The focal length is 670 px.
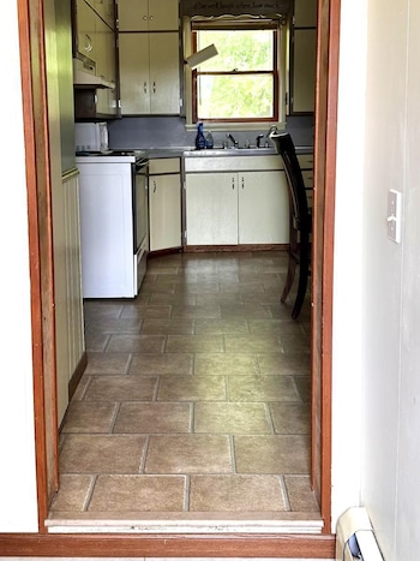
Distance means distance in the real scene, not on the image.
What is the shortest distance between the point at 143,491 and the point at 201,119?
4715mm

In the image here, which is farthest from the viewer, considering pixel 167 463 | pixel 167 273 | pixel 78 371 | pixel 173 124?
pixel 173 124

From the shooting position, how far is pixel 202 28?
6.25 m

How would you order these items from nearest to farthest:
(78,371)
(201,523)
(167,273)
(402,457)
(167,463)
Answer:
1. (402,457)
2. (201,523)
3. (167,463)
4. (78,371)
5. (167,273)

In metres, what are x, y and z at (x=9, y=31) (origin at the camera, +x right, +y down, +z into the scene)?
(-0.55, -0.68, 1.76)

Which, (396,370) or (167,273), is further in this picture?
(167,273)

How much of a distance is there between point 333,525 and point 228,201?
4171mm

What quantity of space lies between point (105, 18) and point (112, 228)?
207 centimetres

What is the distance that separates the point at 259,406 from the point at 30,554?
120 cm

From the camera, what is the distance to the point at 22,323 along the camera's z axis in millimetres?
1964

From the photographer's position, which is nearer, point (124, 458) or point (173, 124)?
point (124, 458)

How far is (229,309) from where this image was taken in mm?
4424

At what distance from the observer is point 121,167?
4.34 meters

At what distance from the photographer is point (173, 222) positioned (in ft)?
19.5

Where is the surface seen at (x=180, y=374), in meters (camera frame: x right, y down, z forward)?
(-0.15, 0.45, 3.38)

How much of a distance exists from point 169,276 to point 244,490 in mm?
3081

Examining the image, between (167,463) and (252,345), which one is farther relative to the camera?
(252,345)

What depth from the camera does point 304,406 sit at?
3.00m

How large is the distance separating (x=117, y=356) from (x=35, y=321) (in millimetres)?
1678

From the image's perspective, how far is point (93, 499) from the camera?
2.29 m

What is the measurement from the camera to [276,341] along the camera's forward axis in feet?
12.5

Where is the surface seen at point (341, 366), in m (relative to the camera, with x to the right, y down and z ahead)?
(0.38, 0.24, 2.00)

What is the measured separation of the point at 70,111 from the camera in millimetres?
3010
